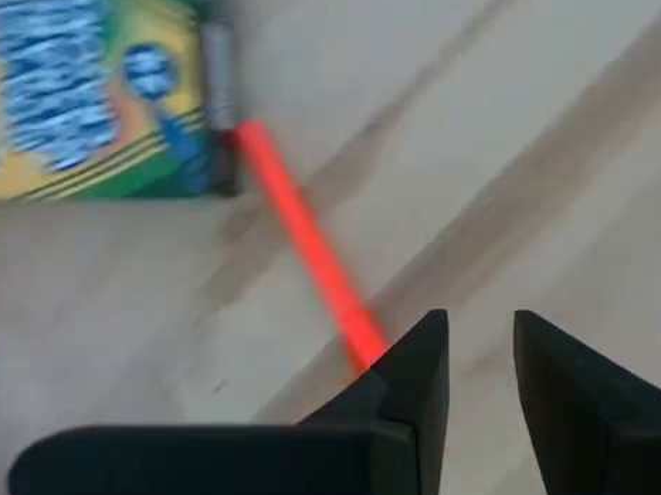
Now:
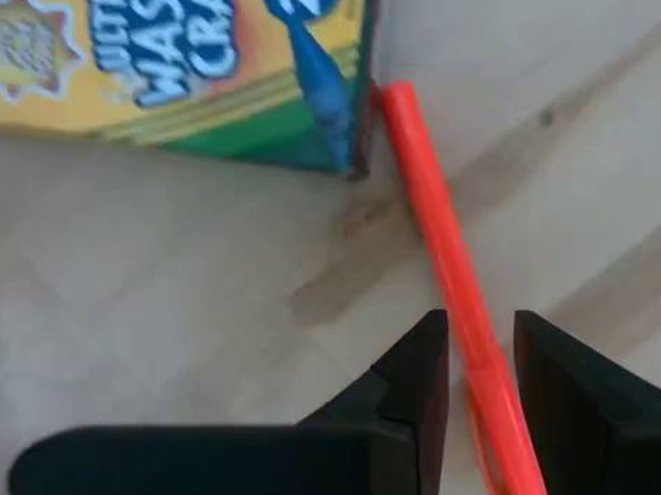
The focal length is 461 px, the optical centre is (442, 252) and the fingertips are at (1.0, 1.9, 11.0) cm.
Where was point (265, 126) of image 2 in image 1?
[143, 173]
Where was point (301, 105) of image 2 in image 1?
[166, 155]
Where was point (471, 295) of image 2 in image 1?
[334, 269]
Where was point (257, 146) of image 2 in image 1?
[140, 188]
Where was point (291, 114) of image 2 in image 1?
[160, 162]
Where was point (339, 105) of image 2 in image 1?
[194, 151]
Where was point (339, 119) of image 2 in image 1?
[195, 161]
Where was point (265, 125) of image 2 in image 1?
[143, 172]
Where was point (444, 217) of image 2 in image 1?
[299, 218]
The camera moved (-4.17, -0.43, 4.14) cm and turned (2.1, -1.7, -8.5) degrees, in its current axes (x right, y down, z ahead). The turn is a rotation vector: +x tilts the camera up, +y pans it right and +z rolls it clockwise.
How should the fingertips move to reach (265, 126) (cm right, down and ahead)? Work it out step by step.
Same point in image 1: (143, 173)
Lens distortion: small
Corrected for the turn = (143, 173) rotated by (-2.1, 1.7, 8.5) degrees = (177, 150)
Disparity in x = 177 - 265 = -88 px
Pixels from centre = 177 - 442 = -265 px
Depth = (focal length * move right - pixels from centre * move ahead) / disparity = (461 * (-4.17) - (-265) * 4.14) / (-88) = (-1922.37 - (-1097.1)) / (-88) = -825.27 / (-88) = 9.4 cm
Right of the camera = (x - centre x) * depth / focal length = (265 - 442) * 9.4 / 461 = -3.6 cm
Down from the camera = (y - centre y) * depth / focal length = (126 - 252) * 9.4 / 461 = -2.6 cm
From the fingertips = (right, down, depth) - fingertips = (-3.6, -2.6, 9.4) - (1.0, 1.9, 11.0) = (-4.6, -4.5, -1.6) cm
Between the fingers? no
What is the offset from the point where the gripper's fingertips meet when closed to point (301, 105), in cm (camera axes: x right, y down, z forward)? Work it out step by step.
Same point in image 1: (166, 155)
Lens distortion: small
Corrected for the turn = (166, 155) rotated by (-2.1, 1.7, 8.5) degrees = (202, 136)
Disparity in x = 202 - 301 = -99 px
Pixels from centre = 202 - 442 = -240 px
Depth = (focal length * move right - pixels from centre * move ahead) / disparity = (461 * (-4.17) - (-240) * 4.14) / (-99) = (-1922.37 - (-993.6)) / (-99) = -928.77 / (-99) = 9.4 cm
Right of the camera = (x - centre x) * depth / focal length = (301 - 442) * 9.4 / 461 = -2.9 cm
Down from the camera = (y - centre y) * depth / focal length = (105 - 252) * 9.4 / 461 = -3.0 cm
From the fingertips = (right, down, depth) - fingertips = (-2.9, -3.0, 9.4) - (1.0, 1.9, 11.0) = (-3.9, -4.9, -1.6) cm
Between the fingers? no
